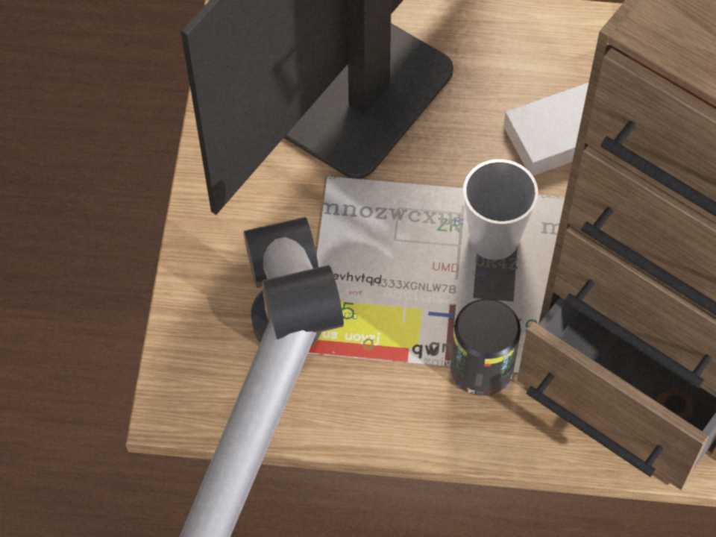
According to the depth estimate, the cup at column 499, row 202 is 2.0 metres from the camera.
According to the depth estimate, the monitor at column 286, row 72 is 1.9 metres from the camera.
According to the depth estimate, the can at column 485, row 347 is 1.8 metres from the camera.
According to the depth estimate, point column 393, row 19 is 2.2 metres from the camera.
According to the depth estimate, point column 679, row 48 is 1.4 metres from the camera.
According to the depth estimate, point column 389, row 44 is 2.0 metres from the camera.
